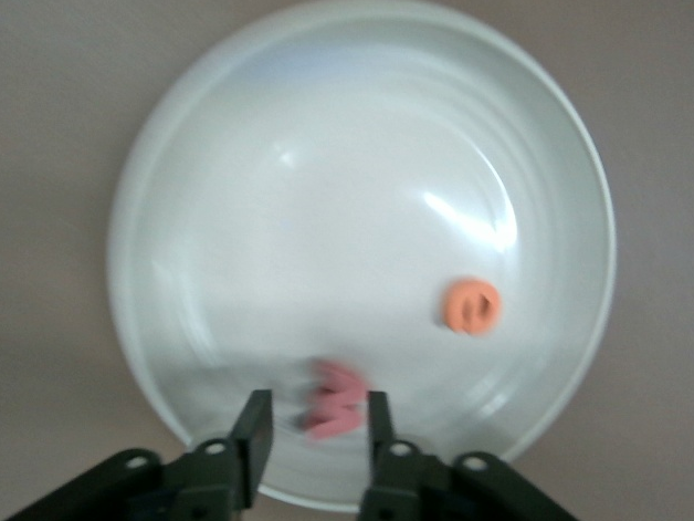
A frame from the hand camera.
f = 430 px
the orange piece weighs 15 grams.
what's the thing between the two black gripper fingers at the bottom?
a pink zigzag-shaped piece
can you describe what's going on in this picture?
a pale, shiny round dish sits on a plain greyish-brown surface, with a small orange piece and a pink piece in it. two black gripper fingers reach in from the bottom, on either side of the pink piece. the picture is a bit blurry.
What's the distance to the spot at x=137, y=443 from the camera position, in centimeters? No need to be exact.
18 cm
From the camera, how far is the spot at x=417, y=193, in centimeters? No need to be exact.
18 cm
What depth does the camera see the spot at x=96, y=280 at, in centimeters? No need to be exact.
17 cm
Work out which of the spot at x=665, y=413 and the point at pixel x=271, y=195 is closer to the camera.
The point at pixel x=271, y=195
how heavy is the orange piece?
it weighs 15 grams.
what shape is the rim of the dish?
the rim is round, like a circle.
